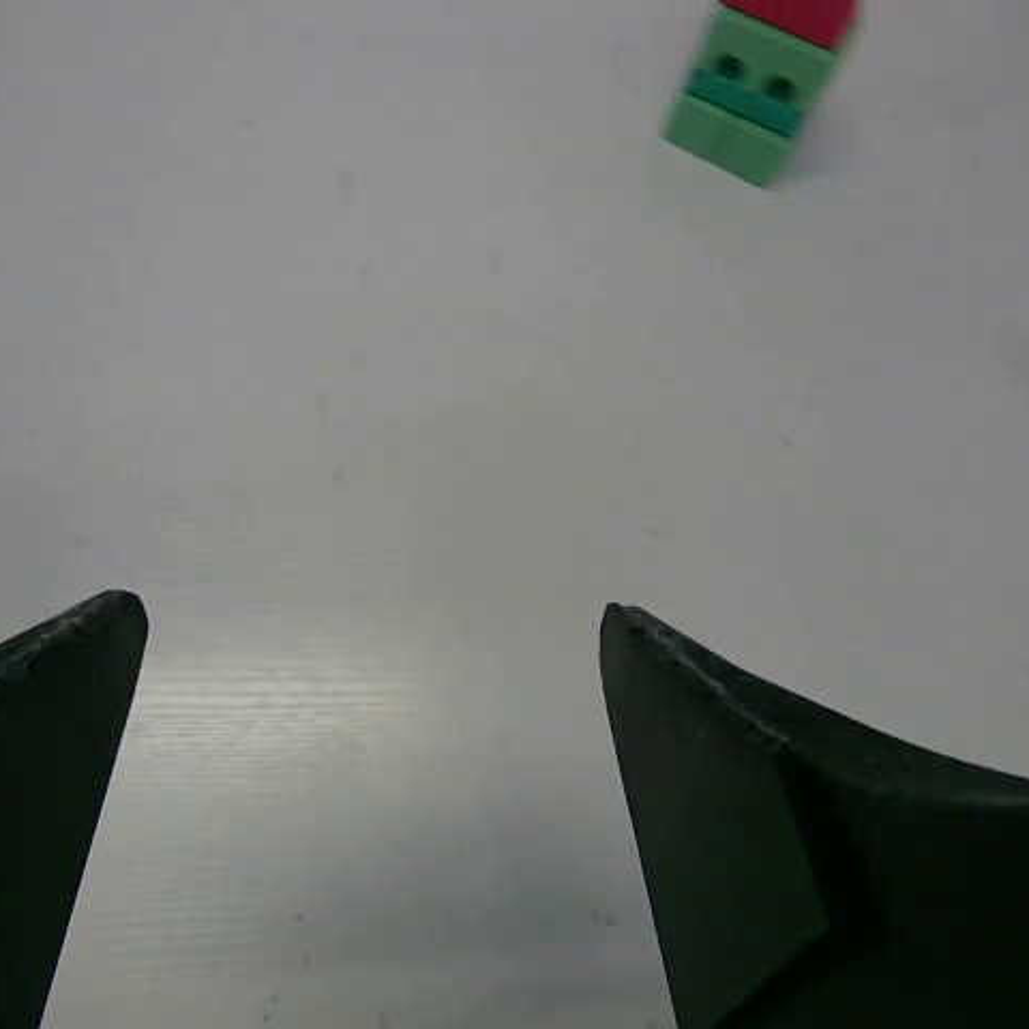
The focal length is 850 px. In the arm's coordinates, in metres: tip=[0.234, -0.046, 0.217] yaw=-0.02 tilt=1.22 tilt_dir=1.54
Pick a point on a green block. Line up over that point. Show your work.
Green block: at (747, 52)
Spot straight below the gripper: (376, 728)
Offset right in the image ≈ 0.163 m
Offset up in the image ≈ 0.291 m
Image right, in the arm's axes = (cos(yaw), sin(yaw)) = (cos(-0.02), sin(-0.02)) = (1.000, -0.020)
Image up, in the arm's axes = (-sin(yaw), cos(yaw)) = (0.020, 1.000)
Move = offset right × image right + offset up × image up = 0.163 × (1.000, -0.020) + 0.291 × (0.020, 1.000) = (0.169, 0.288) m
New position = tip + move = (0.234, -0.046) + (0.169, 0.288) = (0.403, 0.242) m
Distance to move = √(0.169² + 0.288²) = 0.334 m
Already lined up (within 0.02 m)? 0.334 ≥ 0.02, so no
